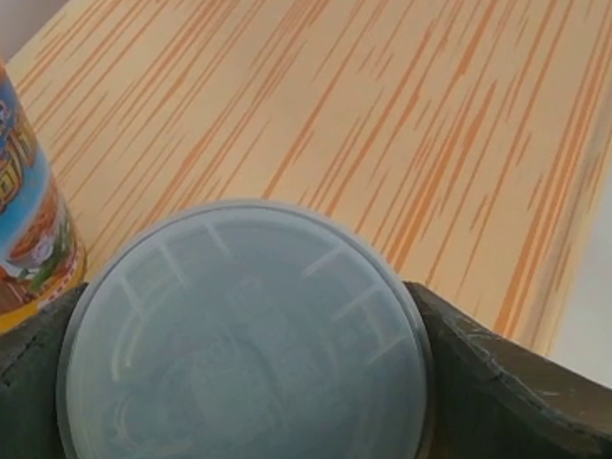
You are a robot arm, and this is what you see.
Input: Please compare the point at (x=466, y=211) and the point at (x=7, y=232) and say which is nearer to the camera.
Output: the point at (x=7, y=232)
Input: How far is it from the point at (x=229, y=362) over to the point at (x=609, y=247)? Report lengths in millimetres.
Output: 631 millimetres
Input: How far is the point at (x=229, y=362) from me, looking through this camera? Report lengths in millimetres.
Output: 114 millimetres
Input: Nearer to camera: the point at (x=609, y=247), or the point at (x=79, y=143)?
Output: the point at (x=79, y=143)
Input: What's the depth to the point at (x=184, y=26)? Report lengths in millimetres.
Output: 360 millimetres
